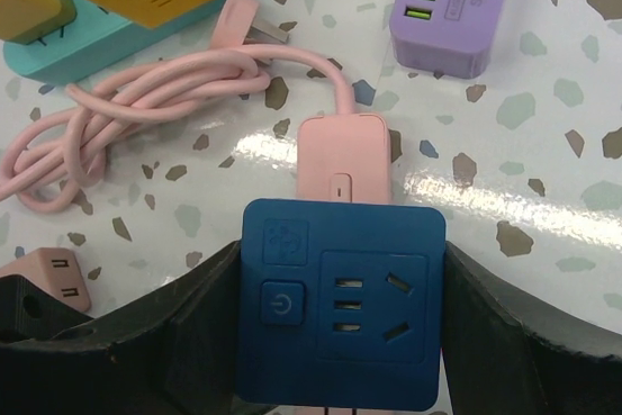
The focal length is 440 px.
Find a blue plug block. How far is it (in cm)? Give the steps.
Pixel: (340, 307)
Edges: (336, 406), (345, 204)
Span in the image = √((345 − 336)² + (406 − 204)²) = 202 px
True span ≈ 5.6 cm
Depth = focal length × true span ÷ span in the image = 440 × 5.6 ÷ 202 = 12.2 cm
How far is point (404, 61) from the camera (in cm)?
22.9
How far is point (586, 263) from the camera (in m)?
0.21
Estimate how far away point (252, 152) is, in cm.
24.8
